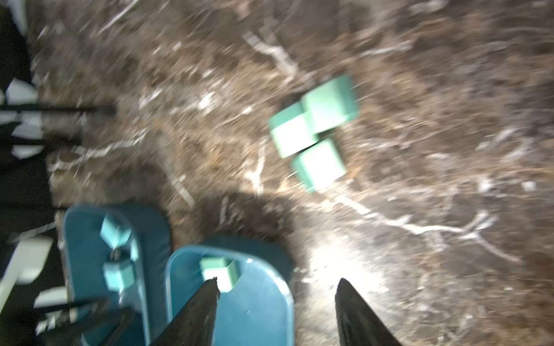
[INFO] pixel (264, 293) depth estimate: 0.280 m
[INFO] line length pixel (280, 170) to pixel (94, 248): 0.349 m
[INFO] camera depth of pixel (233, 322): 0.305 m
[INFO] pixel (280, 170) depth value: 0.249 m
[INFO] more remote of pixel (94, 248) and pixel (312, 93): Pixel (94, 248)
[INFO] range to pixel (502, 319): 0.196 m
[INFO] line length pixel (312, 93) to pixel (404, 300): 0.240 m
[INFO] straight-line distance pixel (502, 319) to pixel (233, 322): 0.324 m
